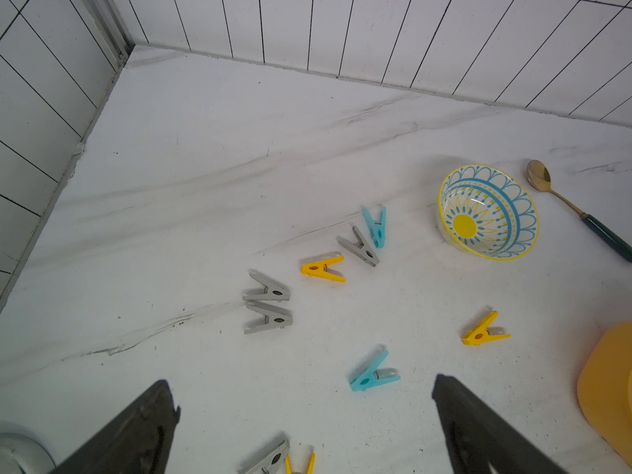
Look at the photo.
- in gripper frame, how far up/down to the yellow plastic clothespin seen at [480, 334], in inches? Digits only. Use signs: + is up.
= -6.0
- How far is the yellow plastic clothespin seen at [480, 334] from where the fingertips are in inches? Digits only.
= 12.5
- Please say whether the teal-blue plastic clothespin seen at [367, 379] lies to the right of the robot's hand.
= Yes.
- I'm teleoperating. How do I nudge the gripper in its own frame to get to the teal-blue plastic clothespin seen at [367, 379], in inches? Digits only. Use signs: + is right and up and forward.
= [3.1, -6.8, 5.2]
